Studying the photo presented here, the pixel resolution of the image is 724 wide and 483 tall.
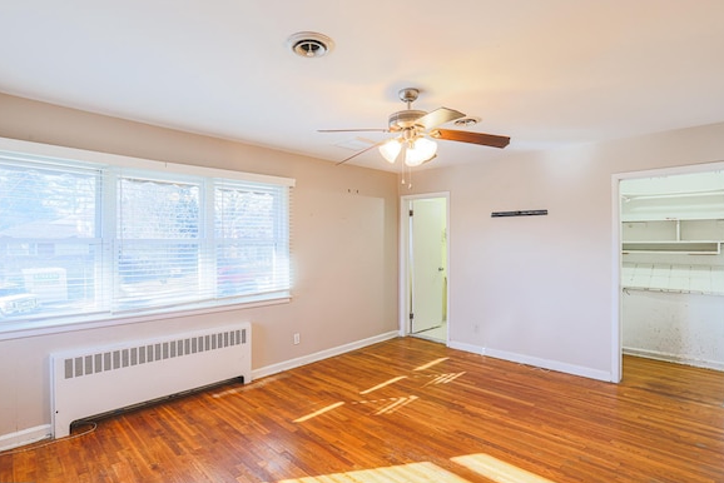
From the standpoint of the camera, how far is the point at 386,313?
17.9 feet

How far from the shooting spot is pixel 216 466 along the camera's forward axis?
2.36 meters

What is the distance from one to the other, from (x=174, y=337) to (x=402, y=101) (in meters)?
2.74

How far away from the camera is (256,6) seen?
162 centimetres

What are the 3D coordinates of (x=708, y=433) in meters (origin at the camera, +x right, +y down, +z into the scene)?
(2.53, 1.41, 2.83)

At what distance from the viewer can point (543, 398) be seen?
3.46 m

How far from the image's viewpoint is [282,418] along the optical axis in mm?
3020

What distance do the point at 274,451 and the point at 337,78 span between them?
2.50 m

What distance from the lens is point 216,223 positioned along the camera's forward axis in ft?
11.8

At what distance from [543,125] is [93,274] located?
155 inches

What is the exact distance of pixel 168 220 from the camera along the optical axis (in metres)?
3.30

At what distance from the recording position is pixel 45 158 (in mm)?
2637

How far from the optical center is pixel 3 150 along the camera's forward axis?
2.45 meters

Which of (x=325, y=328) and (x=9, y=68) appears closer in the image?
(x=9, y=68)

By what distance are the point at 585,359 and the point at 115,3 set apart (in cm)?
475

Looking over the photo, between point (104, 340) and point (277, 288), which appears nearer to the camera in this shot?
point (104, 340)

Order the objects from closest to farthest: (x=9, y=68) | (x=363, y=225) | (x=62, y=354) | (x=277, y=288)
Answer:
(x=9, y=68), (x=62, y=354), (x=277, y=288), (x=363, y=225)

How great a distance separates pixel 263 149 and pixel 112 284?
1.94 m

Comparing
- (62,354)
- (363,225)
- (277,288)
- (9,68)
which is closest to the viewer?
(9,68)

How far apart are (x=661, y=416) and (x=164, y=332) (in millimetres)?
4220

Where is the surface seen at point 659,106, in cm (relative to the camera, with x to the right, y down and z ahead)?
(223, -101, 290)

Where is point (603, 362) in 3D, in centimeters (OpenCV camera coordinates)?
(245, 123, 389)

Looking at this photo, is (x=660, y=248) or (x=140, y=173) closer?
(x=140, y=173)
